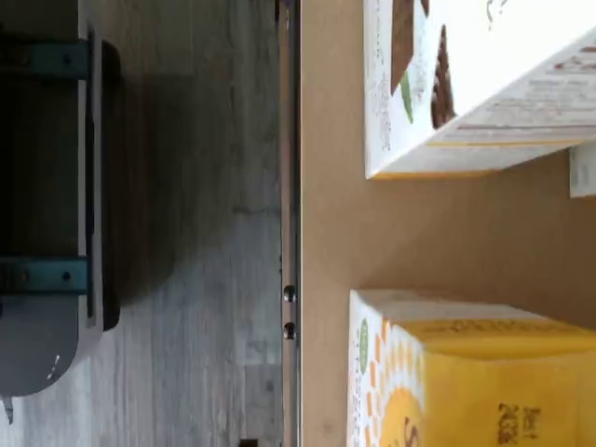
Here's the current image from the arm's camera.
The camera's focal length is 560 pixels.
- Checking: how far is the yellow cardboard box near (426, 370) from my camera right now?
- approximately 0.121m
